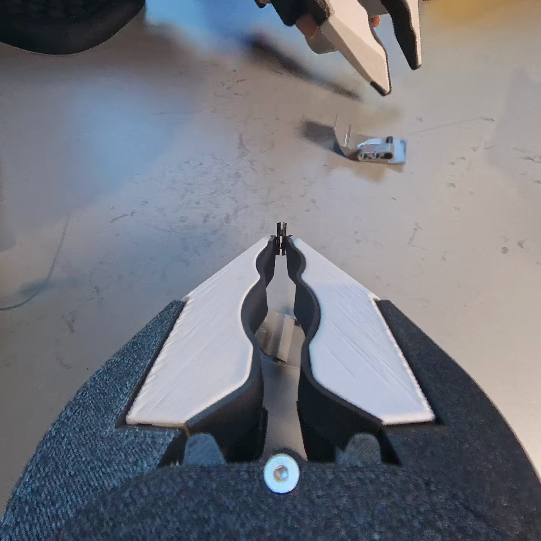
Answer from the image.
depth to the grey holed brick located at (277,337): 16.8 cm.
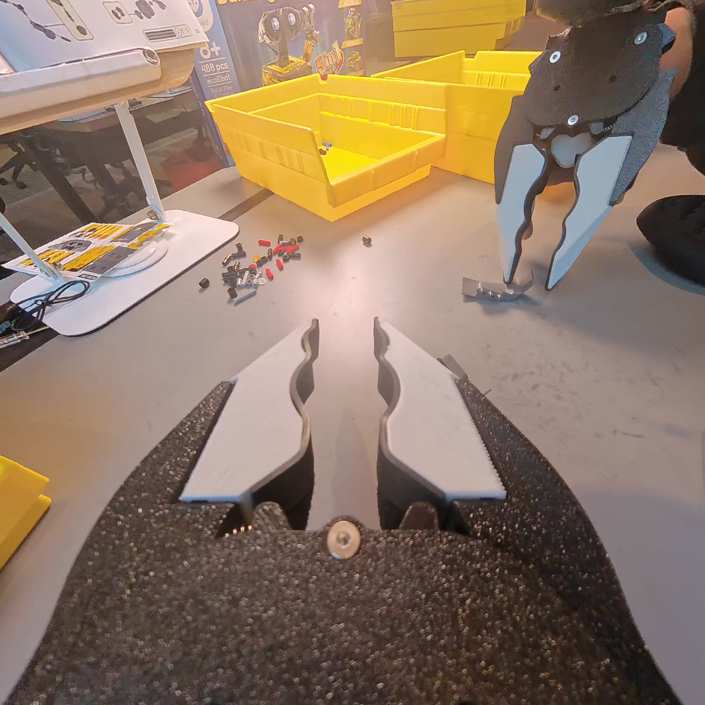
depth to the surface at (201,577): 4.7 cm.
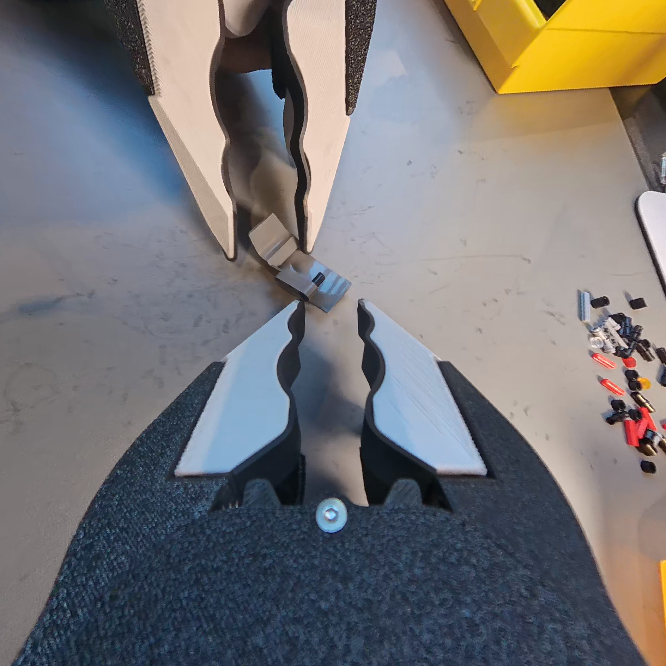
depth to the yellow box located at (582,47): 22.8 cm.
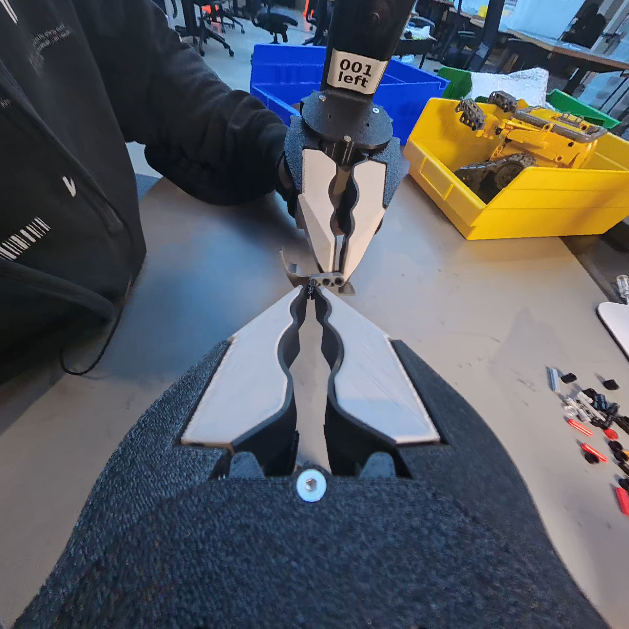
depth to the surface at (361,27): 16.2 cm.
